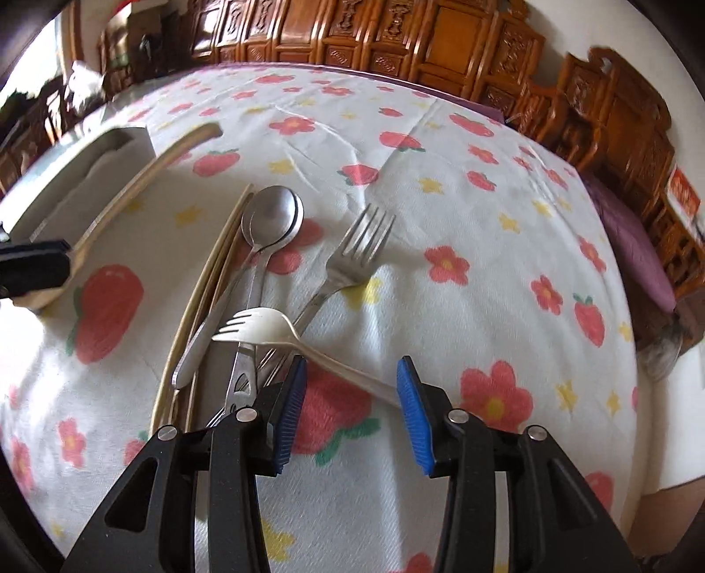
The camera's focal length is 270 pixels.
Along the camera's viewing axis, the spot at [495, 420] is 12.6 cm out.
In the depth comparison of the spot at [527, 439] and the metal fork located at [353, 260], the closer one is the spot at [527, 439].
When the spot at [492, 404] and the spot at [283, 233] are compared by camera distance, the farther is the spot at [283, 233].
From the lens, the white plastic fork located at [282, 333] is about 13.2 cm away.
